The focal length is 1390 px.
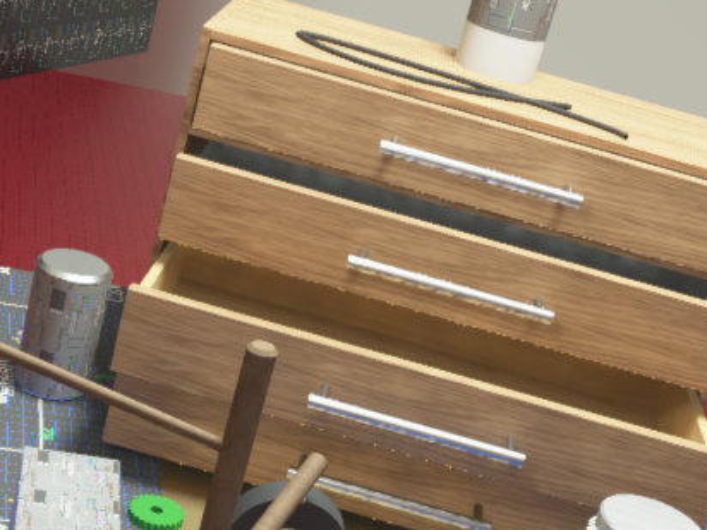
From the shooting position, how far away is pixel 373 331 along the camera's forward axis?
4.292 feet

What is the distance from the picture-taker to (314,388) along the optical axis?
108.1 cm

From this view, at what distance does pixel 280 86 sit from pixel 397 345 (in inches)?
10.99

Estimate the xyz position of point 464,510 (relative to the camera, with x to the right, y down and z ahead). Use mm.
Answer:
(91, 202, 1146)

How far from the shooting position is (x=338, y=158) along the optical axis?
1.174 metres

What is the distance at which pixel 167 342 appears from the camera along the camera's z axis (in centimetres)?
107.9

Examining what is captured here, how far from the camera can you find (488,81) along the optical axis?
126.5 cm

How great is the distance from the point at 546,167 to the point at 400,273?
6.28 inches

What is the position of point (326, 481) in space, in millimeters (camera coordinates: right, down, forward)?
(-21, 173, 1110)

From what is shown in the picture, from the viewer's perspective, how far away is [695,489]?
1.081 m

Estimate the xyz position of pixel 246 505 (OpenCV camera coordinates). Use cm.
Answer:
(-5.9, 13.1, 75.7)

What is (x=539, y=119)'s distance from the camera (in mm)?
1171

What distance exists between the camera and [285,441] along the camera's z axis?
114.0cm

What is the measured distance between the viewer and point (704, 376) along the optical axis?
115.0 centimetres
